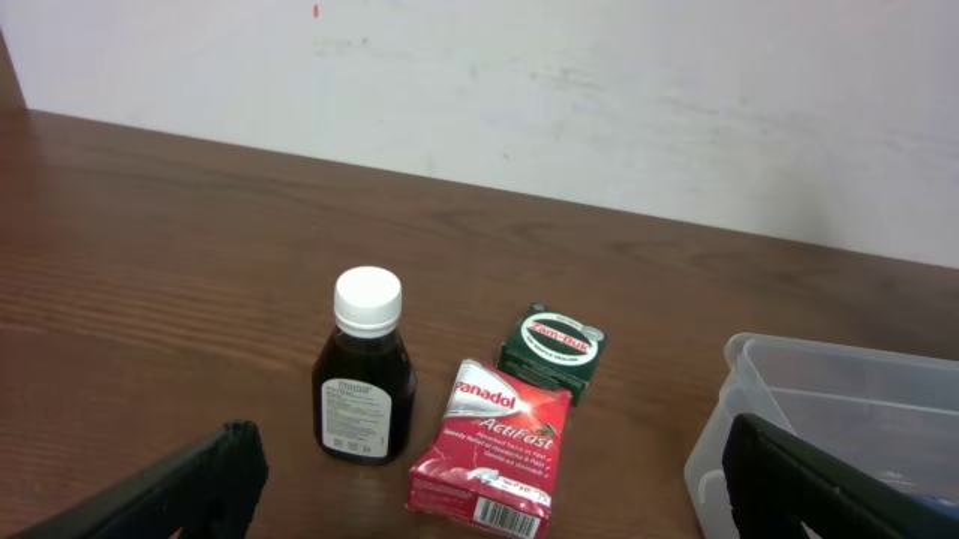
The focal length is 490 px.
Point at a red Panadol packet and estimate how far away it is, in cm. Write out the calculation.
Position in the image: (484, 472)
Opposite edges: (440, 434), (557, 466)
Size in pixels = sqrt((557 - 440)^2 + (466 - 434)^2) = 121 px
True size ≈ 6.1 cm
Distance from the camera = focal length * true size / size in pixels = 490 * 6.1 / 121 = 24.7 cm
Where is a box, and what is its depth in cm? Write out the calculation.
Position in the image: (550, 351)
Opposite edges: (513, 332), (594, 371)
Size in pixels = sqrt((594 - 513)^2 + (371 - 332)^2) = 90 px
True size ≈ 6.0 cm
Distance from the camera = focal length * true size / size in pixels = 490 * 6.0 / 90 = 32.7 cm
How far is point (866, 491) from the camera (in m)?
0.06
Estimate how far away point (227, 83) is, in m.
0.56
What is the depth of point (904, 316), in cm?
51.9
